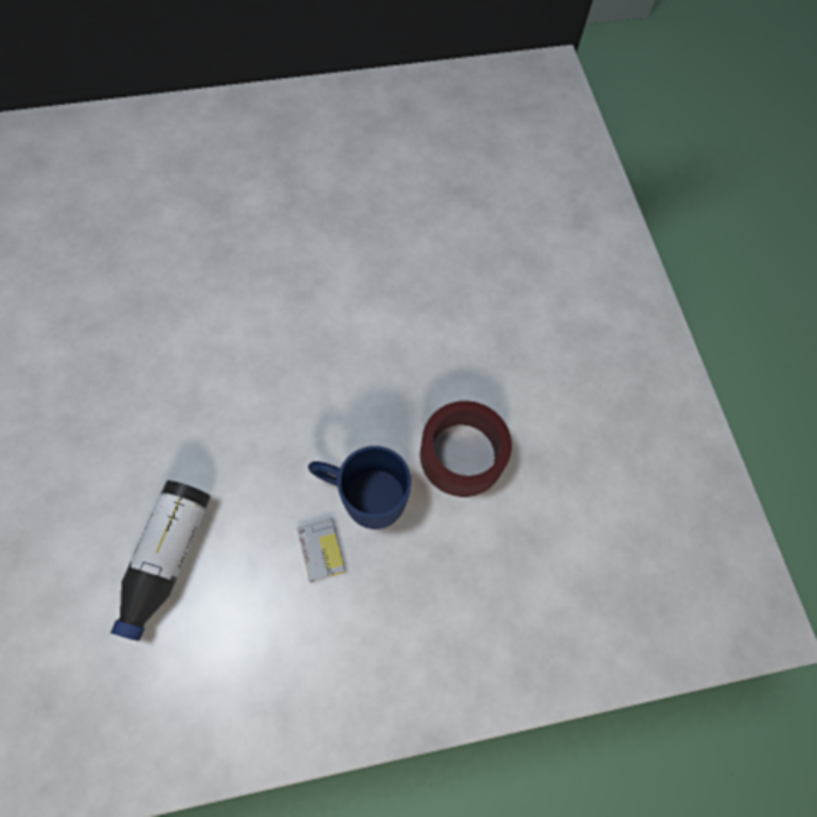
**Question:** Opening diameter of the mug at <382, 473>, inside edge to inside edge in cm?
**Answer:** 7

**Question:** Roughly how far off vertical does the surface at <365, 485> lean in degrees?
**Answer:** 89

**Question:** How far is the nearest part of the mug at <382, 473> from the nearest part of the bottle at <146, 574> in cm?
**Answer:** 11

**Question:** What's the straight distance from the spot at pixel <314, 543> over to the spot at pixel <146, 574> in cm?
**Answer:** 17

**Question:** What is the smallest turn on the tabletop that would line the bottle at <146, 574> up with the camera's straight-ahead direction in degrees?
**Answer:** 12

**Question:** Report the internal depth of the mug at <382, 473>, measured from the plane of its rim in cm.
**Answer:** 7

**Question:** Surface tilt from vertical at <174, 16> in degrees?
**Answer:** 0

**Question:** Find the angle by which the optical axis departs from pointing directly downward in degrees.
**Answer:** 22

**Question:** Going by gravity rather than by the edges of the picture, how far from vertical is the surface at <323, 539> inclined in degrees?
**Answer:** 90

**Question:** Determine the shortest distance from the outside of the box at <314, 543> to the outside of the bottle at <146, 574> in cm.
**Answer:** 10

